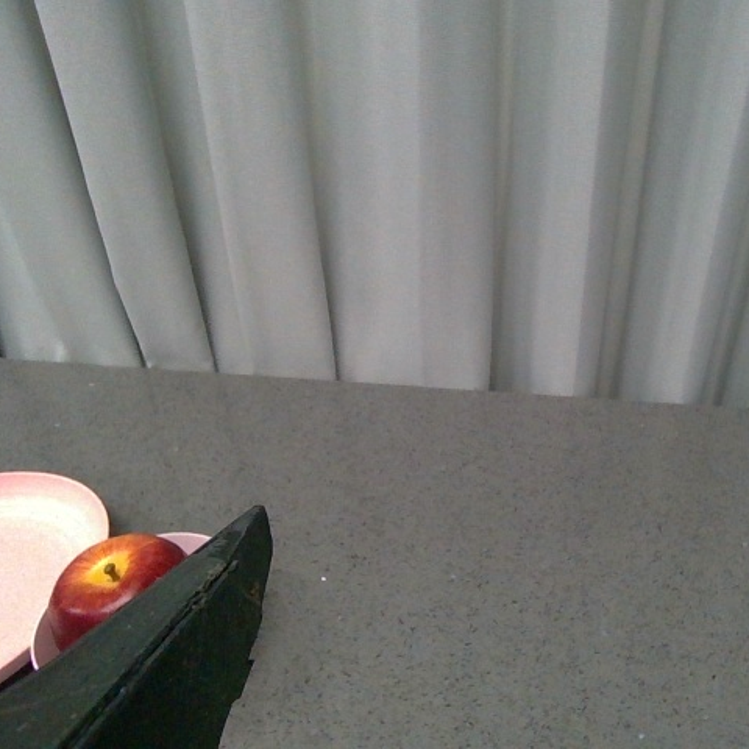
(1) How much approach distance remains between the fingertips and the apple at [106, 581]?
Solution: About 6.6 inches, forward only.
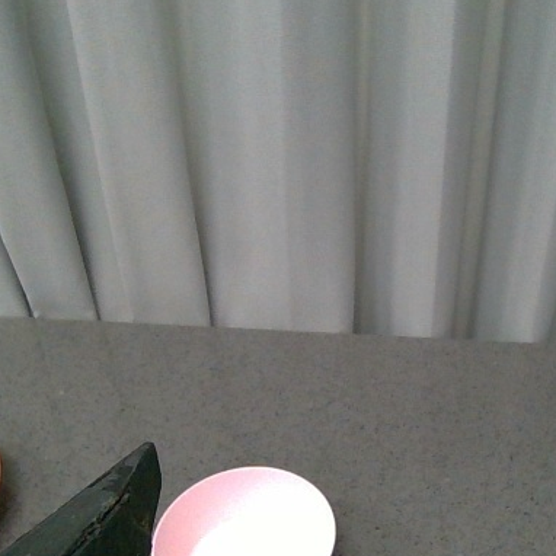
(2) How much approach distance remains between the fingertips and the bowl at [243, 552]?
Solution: About 8.3 inches, forward only.
